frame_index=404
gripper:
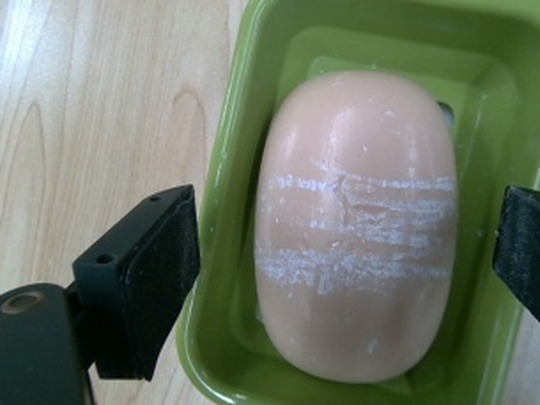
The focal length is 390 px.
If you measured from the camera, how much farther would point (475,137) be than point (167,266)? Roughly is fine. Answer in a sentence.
Along the depth axis, point (475,137) lies beyond point (167,266) by 4 cm.
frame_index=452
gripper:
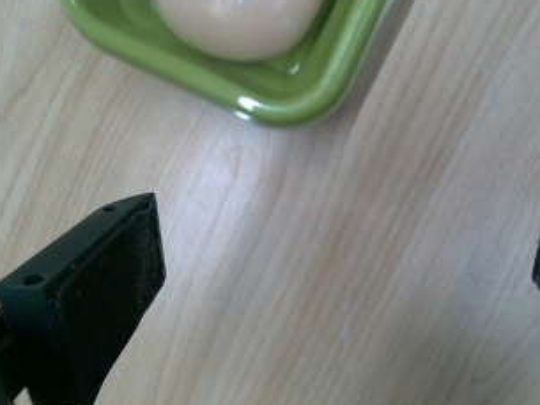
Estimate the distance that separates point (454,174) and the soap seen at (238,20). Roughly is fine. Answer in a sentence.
The soap seen at (238,20) lies at a distance from point (454,174) of about 9 cm.
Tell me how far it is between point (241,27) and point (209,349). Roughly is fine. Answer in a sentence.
The segment joining point (241,27) and point (209,349) has a length of 13 cm.
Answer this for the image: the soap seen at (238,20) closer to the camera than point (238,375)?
Yes.
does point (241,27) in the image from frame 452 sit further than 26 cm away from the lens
No.
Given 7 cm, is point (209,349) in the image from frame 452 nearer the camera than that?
No.
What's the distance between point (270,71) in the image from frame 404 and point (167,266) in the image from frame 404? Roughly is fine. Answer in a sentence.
Point (167,266) in the image from frame 404 lies at a distance from point (270,71) in the image from frame 404 of about 6 cm.
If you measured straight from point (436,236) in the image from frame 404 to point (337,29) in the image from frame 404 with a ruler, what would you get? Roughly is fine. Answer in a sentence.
The distance from point (436,236) in the image from frame 404 to point (337,29) in the image from frame 404 is 7 cm.
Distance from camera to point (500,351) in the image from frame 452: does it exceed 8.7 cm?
Yes.
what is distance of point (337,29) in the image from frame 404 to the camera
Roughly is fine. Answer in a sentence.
Point (337,29) in the image from frame 404 appears at a camera distance of 11 cm.
